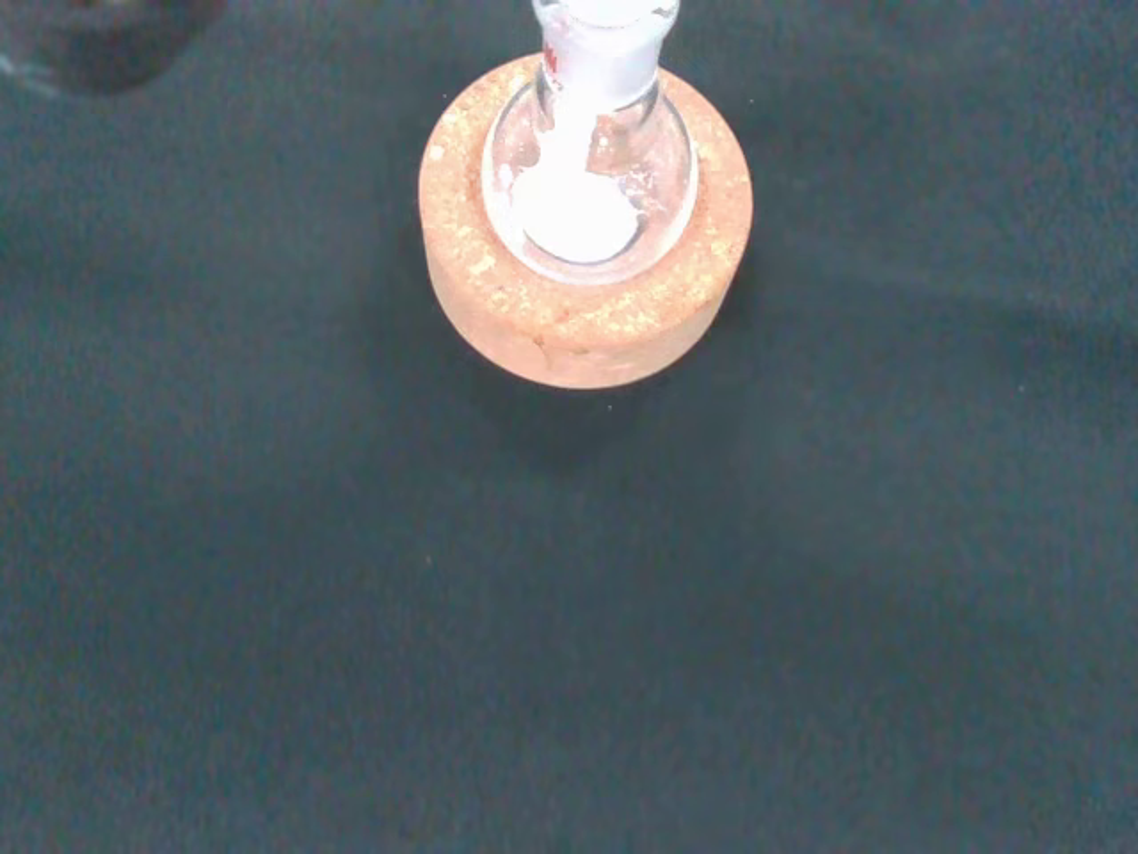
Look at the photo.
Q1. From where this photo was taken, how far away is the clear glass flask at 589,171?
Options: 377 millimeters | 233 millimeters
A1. 233 millimeters

